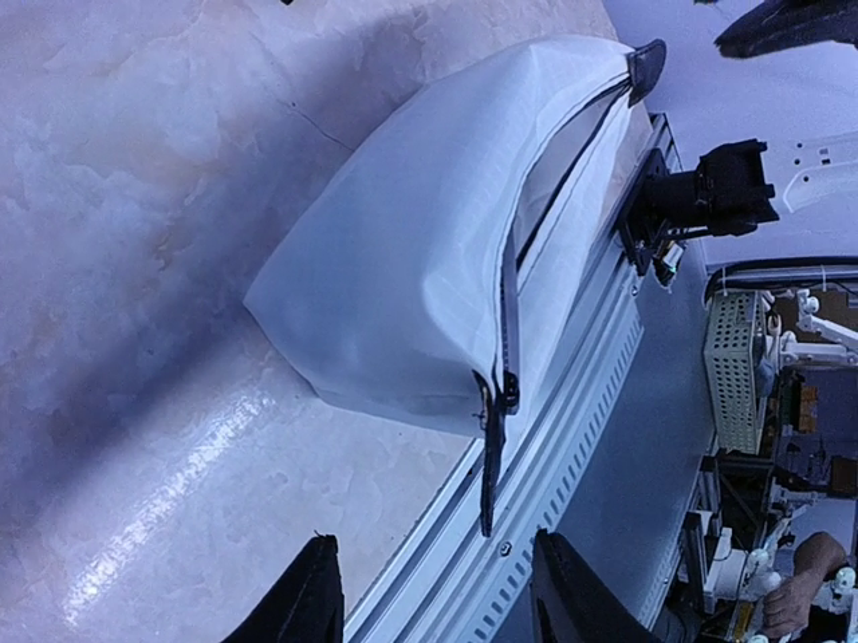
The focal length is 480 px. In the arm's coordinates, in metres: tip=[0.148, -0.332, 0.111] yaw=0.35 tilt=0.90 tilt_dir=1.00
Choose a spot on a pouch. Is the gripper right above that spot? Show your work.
Pouch: pixel (402, 281)
Going straight down, the gripper lands at: (241, 465)
Offset right in the picture ≈ 0.010 m
Offset up in the picture ≈ 0.061 m
Picture right, in the arm's axes = (cos(yaw), sin(yaw)) = (cos(0.35), sin(0.35)) = (0.939, 0.343)
Picture up, in the arm's axes = (-sin(yaw), cos(yaw)) = (-0.343, 0.939)
Move = offset right · picture right + offset up · picture up = 0.010 · (0.939, 0.343) + 0.061 · (-0.343, 0.939) = (-0.012, 0.061) m
Goal = tip + move = (0.148, -0.332) + (-0.012, 0.061) = (0.136, -0.271) m
Distance to move = √((-0.012)² + 0.061²) = 0.062 m
Lined up (within 0.02 m)? 0.062 ≥ 0.02, so no
